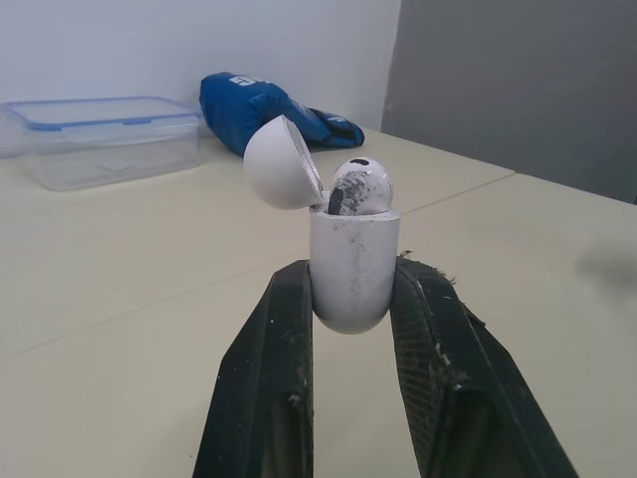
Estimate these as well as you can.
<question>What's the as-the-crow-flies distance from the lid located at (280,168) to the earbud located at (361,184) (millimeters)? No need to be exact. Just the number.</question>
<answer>17</answer>
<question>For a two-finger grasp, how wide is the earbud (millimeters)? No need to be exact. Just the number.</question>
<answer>12</answer>
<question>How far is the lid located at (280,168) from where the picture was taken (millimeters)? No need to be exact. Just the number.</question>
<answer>82</answer>
